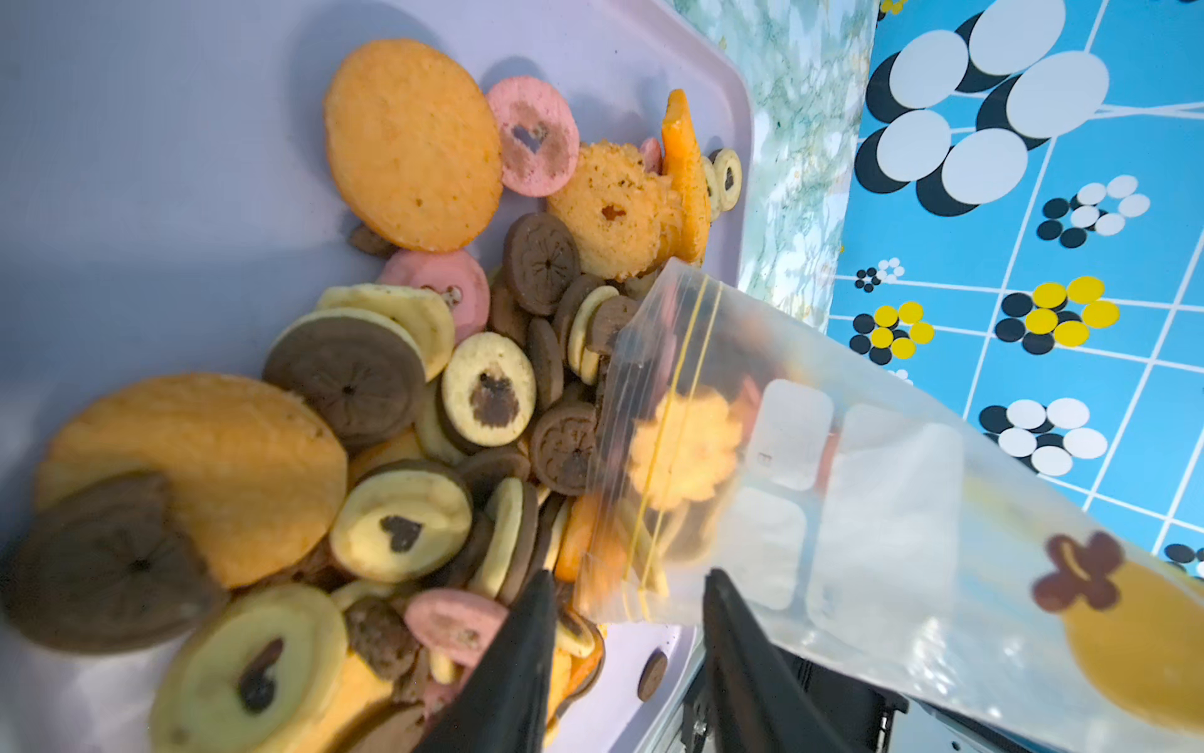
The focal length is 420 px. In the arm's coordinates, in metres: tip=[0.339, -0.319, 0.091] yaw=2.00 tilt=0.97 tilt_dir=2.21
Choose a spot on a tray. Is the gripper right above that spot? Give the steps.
Tray: at (177, 221)
Going straight down, the gripper lands at: (526, 535)
Gap right in the picture ≈ -0.043 m
Gap up in the picture ≈ 0.075 m
Picture right, in the arm's axes = (cos(yaw), sin(yaw)) = (cos(2.00), sin(2.00)) = (-0.416, 0.909)
Picture up, in the arm's axes = (-sin(yaw), cos(yaw)) = (-0.909, -0.416)
Move = gap right · picture right + gap up · picture up = -0.043 · (-0.416, 0.909) + 0.075 · (-0.909, -0.416) = (-0.050, -0.070) m
Goal = tip + move = (0.339, -0.319) + (-0.050, -0.070) = (0.289, -0.389) m
Length of the move = √((-0.050)² + (-0.070)²) = 0.086 m
Lined up (within 0.02 m)? 0.086 ≥ 0.02, so no
